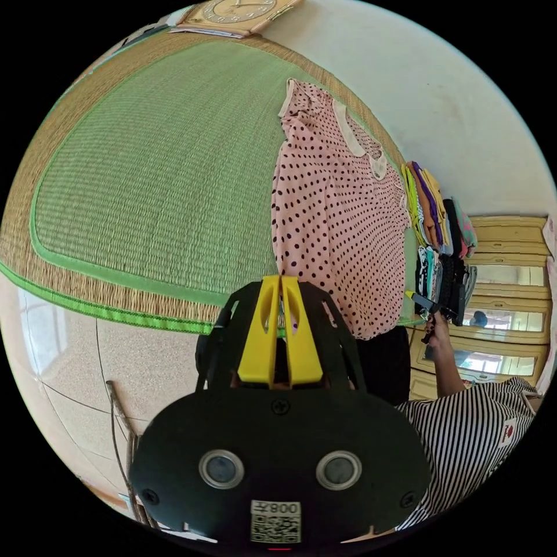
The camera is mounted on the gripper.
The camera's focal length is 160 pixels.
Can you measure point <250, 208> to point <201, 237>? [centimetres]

7.2

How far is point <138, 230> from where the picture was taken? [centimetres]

12.5

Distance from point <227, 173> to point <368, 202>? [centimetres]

34.0

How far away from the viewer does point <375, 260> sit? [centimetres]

35.1

